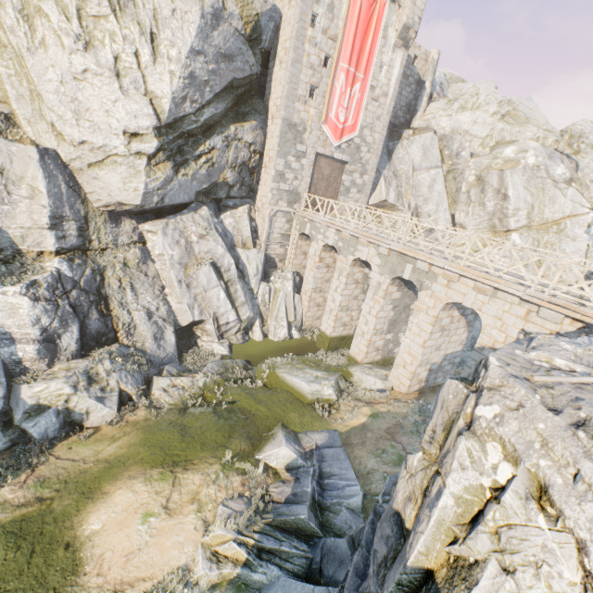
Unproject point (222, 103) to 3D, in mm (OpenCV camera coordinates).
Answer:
(-4274, -11209, 17203)

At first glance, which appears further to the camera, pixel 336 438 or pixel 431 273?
pixel 431 273

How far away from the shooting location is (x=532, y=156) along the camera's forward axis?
82.2ft

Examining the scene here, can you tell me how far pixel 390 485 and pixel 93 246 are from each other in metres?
16.5

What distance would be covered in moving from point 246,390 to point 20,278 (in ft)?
34.6

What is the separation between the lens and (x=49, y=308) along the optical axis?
1260 centimetres

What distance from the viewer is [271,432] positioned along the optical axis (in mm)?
11531

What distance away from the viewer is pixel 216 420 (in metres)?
11.6

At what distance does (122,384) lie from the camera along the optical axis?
41.9 feet

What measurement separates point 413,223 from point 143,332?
14452 mm

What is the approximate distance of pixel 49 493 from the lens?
29.7 feet

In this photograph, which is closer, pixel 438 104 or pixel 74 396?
pixel 74 396

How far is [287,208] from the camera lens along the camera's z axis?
68.9 feet

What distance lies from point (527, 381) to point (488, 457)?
1148 millimetres

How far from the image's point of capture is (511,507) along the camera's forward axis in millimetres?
2680

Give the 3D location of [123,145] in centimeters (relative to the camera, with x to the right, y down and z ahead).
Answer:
(-850, -740, 1458)

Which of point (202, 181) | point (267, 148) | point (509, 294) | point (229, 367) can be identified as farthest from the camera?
point (267, 148)

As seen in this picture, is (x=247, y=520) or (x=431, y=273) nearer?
(x=247, y=520)

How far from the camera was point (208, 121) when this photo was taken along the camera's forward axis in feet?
55.4

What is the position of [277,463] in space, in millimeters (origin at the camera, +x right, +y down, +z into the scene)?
(-646, 5689, 10086)

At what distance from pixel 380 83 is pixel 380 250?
14036 mm

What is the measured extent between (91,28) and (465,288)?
66.2 ft

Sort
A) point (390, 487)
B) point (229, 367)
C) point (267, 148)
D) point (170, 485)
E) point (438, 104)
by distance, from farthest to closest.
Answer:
point (438, 104) → point (267, 148) → point (229, 367) → point (170, 485) → point (390, 487)
